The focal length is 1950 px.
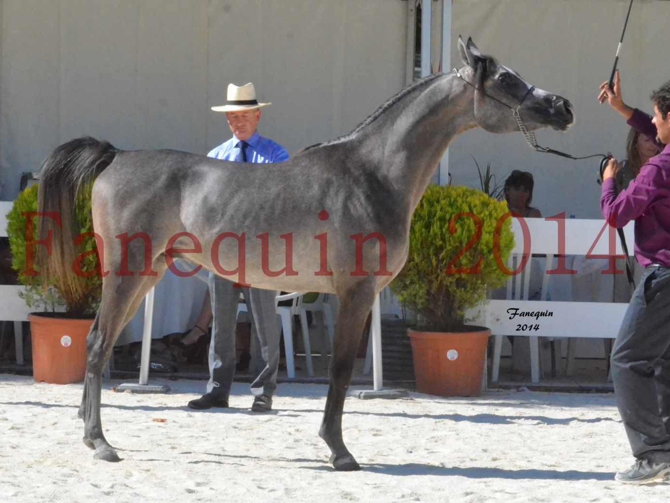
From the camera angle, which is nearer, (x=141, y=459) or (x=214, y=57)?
(x=141, y=459)

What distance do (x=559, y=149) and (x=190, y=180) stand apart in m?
8.57

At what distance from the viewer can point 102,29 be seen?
17912 mm

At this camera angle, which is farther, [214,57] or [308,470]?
[214,57]

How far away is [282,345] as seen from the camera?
671 inches

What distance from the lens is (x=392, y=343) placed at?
47.8 ft

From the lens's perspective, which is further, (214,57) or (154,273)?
(214,57)

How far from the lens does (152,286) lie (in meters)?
10.2

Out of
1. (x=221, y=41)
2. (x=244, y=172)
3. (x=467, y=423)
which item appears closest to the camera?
(x=244, y=172)

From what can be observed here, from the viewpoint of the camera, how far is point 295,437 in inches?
428

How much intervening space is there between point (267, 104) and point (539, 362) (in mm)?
3730

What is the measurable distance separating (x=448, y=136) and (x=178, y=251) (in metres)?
1.52

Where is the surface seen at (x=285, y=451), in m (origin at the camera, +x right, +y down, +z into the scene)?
(-0.26, 1.04, 10.21)

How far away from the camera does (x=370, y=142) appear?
9976 millimetres

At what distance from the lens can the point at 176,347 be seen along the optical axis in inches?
608

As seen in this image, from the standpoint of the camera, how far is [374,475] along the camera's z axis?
9195 millimetres

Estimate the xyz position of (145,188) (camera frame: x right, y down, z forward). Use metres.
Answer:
(-0.96, -0.32, 9.91)

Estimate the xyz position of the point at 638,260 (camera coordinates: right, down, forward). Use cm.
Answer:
(138, 4, 886)

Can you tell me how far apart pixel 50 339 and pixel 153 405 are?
1.70 meters

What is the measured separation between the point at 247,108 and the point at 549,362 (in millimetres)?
5302

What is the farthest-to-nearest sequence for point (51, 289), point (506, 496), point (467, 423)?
point (51, 289) → point (467, 423) → point (506, 496)

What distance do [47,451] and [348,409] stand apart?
3194 millimetres

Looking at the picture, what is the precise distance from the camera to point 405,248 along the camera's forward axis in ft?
31.9
